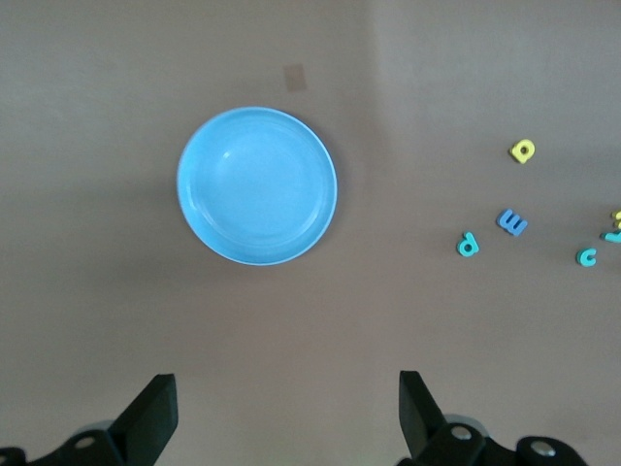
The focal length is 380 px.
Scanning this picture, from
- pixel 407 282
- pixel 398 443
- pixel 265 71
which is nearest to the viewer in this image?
pixel 265 71

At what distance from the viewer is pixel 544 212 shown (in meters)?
0.503

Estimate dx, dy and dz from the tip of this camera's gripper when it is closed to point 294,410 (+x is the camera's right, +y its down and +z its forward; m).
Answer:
(-0.020, 0.212, 0.429)

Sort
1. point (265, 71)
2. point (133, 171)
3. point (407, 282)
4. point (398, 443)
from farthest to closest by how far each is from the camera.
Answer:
point (398, 443), point (407, 282), point (133, 171), point (265, 71)

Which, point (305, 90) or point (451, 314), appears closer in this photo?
point (305, 90)

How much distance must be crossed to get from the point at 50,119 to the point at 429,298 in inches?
21.76

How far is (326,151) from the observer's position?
1.493 feet

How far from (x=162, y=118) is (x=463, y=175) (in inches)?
15.36

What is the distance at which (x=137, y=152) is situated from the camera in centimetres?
47.9

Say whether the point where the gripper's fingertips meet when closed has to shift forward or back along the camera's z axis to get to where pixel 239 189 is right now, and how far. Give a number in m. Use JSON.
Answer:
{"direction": "forward", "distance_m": 0.324}

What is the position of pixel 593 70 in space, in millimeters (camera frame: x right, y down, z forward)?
(340, -202, 453)

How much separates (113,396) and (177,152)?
1.308ft

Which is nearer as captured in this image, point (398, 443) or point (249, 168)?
point (249, 168)

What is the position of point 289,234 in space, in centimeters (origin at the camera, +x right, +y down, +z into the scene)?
(-3.2, -0.4, 50.3)

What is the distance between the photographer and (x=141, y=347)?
56.0 cm

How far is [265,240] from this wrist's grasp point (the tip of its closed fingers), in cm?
35.1

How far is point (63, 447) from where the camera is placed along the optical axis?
0.327 ft

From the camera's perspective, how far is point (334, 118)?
0.468 metres

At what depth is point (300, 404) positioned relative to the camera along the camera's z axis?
0.591m

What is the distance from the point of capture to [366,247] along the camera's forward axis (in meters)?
0.516

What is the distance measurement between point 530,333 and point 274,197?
1.401ft

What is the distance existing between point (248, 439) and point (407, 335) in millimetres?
311

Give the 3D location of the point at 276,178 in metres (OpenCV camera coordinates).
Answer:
(-0.048, -0.076, 0.485)

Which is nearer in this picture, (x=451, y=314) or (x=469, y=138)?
(x=469, y=138)

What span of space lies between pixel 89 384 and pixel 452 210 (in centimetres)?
60.1

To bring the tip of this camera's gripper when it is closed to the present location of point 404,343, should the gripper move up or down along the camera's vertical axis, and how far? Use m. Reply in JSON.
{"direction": "down", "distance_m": 0.096}

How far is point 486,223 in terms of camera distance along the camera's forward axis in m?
0.507
